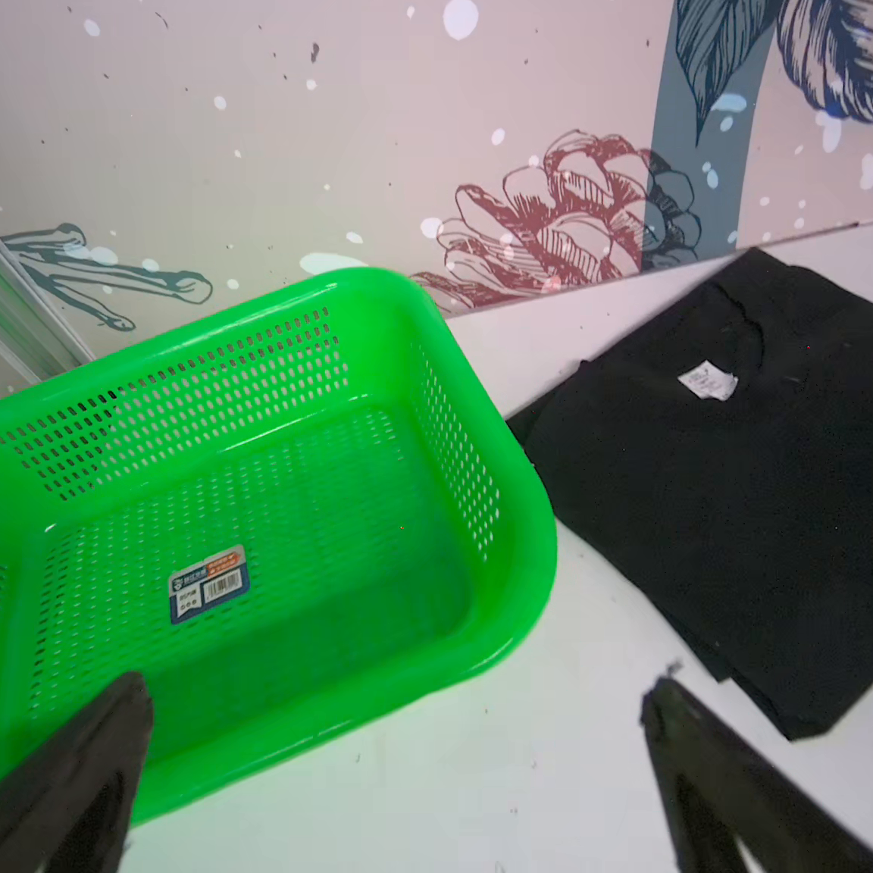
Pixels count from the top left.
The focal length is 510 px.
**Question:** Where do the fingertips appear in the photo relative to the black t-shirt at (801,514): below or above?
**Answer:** In the photo, the fingertips are below the black t-shirt at (801,514).

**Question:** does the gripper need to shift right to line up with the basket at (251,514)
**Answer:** nope

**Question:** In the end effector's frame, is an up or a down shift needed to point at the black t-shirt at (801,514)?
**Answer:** In the tool frame, pointing straight at the black t-shirt at (801,514) requires the gripper to move down.

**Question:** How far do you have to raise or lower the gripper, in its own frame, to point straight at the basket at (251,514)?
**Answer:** The up/down offset of the basket at (251,514) from the tool axis, in the gripper's own frame, is 14.6 centimeters down.

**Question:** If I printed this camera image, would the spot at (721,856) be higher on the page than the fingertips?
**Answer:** Nope.

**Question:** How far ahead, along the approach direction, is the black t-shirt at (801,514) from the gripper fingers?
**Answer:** The fingertips would draw level with the black t-shirt at (801,514) after a forward move of 17.9 centimeters.

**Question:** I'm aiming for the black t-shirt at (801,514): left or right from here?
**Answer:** To bring the tool in line with the black t-shirt at (801,514), nudge it right.

